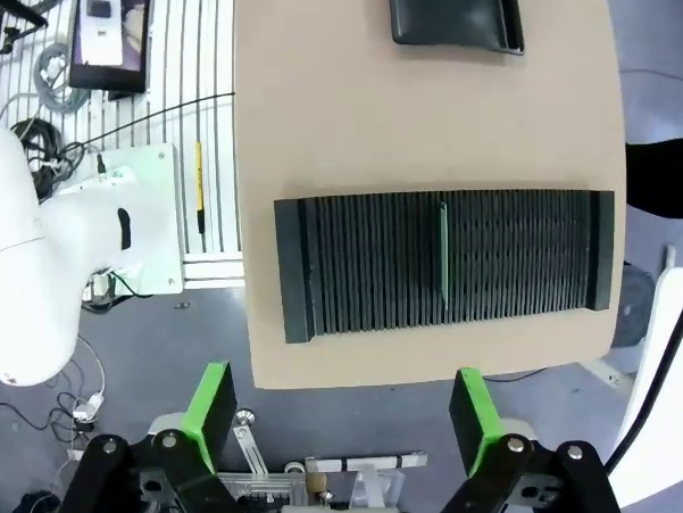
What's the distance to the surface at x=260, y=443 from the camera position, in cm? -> It's 157.1 cm away.
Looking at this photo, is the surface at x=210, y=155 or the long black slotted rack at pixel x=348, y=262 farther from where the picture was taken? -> The surface at x=210, y=155, it's more distant.
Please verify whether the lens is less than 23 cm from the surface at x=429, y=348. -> No.
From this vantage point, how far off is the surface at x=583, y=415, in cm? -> The depth is 166.3 cm.
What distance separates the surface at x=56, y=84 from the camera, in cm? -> Maybe 56.7 cm.
